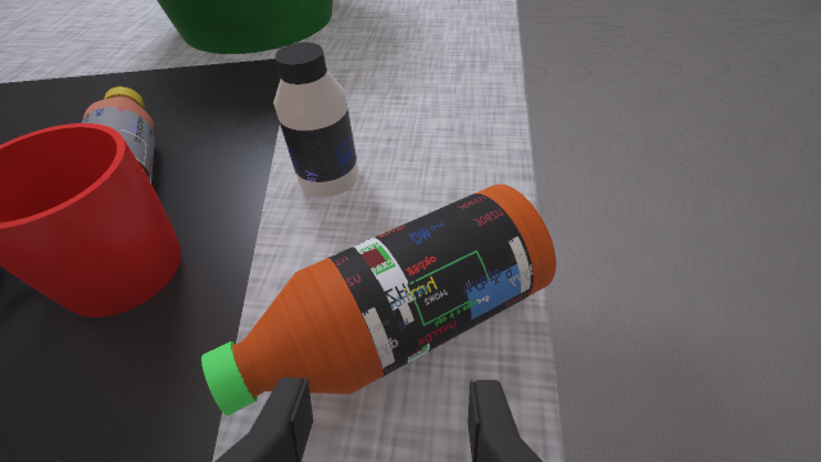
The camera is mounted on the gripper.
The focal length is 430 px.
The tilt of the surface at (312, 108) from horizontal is 61°.
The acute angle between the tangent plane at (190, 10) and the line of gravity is 10°.
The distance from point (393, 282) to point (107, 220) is 156 millimetres.
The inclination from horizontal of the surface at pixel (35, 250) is 89°.
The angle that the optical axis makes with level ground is 47°.
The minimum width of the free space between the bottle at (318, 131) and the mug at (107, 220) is 88 millimetres.
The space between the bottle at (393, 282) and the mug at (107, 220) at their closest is 86 millimetres.
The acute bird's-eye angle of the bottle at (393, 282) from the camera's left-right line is 29°.
